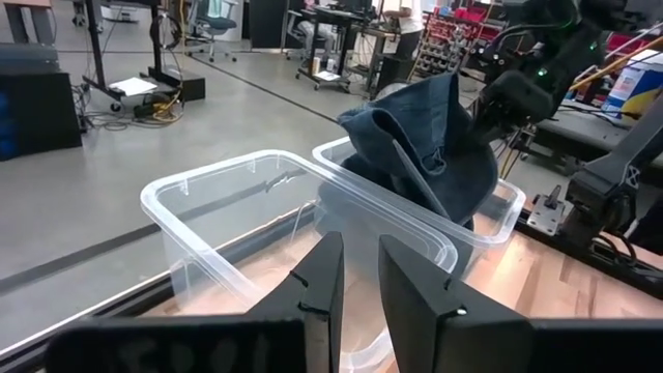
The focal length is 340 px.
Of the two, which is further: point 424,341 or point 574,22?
point 574,22

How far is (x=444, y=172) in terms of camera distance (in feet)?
1.54

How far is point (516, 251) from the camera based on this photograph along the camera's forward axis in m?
0.67

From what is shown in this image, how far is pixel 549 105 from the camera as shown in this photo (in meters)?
0.41

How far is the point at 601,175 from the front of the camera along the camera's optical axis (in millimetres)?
577

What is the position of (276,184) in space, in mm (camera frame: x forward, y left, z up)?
(440, 76, 6)

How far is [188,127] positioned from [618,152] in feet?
10.26

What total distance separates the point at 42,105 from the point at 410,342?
2.84 meters

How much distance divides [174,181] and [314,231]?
0.780ft

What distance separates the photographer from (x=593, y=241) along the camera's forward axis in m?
0.64

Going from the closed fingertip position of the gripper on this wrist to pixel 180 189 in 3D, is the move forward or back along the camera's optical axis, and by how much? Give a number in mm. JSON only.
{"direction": "forward", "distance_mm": 226}

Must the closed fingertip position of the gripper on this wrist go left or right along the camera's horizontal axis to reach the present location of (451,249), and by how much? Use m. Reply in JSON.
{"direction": "right", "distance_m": 0.107}

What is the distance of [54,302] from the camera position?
1300 millimetres

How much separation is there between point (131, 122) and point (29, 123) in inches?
34.17

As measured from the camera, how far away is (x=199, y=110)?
3.51 m

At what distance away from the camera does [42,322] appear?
3.993 feet

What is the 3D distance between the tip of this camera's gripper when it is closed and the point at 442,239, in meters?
0.26

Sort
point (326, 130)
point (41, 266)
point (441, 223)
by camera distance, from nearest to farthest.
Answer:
point (441, 223) → point (41, 266) → point (326, 130)

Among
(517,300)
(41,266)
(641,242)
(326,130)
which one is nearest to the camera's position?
(517,300)

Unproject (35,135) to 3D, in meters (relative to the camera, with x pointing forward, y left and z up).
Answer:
(2.157, 1.943, 0.354)

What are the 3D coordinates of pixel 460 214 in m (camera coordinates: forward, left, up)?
(0.455, -0.171, -0.034)

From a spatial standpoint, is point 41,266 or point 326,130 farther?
point 326,130

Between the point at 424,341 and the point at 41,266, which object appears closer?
the point at 424,341

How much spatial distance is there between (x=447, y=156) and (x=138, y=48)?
533.3 cm

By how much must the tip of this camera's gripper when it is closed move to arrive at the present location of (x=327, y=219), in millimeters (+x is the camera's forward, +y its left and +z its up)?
(369, 20, -23)

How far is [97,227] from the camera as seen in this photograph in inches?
67.96

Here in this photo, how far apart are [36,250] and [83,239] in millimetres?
173
